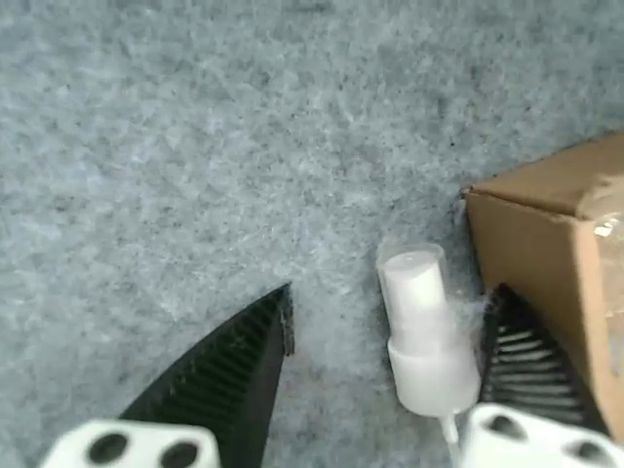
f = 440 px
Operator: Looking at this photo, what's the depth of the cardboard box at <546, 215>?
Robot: 0.096 m
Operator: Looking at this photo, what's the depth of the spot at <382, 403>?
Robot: 0.145 m
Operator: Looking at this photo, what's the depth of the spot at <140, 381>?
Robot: 0.121 m
